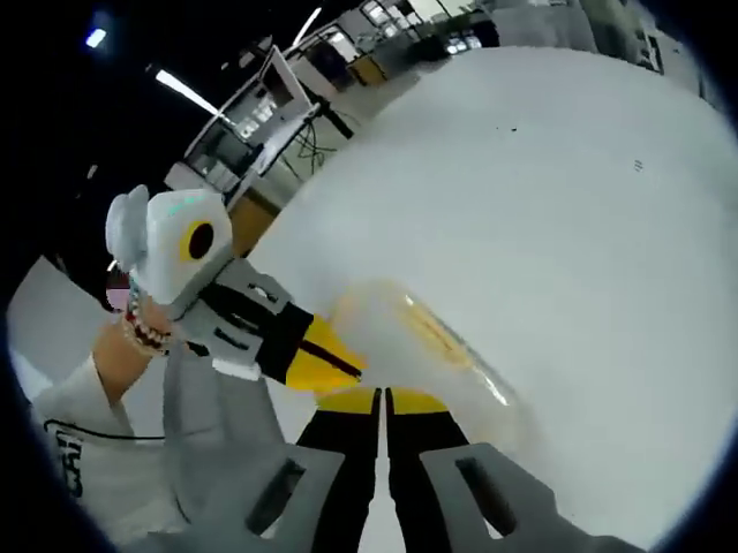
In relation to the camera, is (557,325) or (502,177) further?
(502,177)

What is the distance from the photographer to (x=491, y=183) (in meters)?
0.279

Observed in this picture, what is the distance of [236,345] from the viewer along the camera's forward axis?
0.434 feet

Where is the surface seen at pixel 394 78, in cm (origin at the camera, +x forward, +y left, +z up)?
(309.4, -29.0, 342.5)

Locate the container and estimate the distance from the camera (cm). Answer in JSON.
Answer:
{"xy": [421, 340], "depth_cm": 24.4}

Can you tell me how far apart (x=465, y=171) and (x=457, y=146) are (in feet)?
0.241

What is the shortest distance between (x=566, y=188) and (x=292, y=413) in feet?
1.521

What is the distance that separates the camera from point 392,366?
0.817ft

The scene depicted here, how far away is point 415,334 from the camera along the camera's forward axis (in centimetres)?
25.1

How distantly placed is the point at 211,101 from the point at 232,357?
4.808m

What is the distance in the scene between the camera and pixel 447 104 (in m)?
0.446

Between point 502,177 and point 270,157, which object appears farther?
point 270,157

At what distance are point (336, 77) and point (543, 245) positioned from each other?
516.1 centimetres

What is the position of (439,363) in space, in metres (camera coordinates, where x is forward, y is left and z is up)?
(0.221, -0.060, -0.080)

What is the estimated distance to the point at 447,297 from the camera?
0.249 m

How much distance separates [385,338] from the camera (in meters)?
0.271

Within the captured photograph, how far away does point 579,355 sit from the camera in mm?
146

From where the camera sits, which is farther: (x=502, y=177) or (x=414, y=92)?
(x=414, y=92)
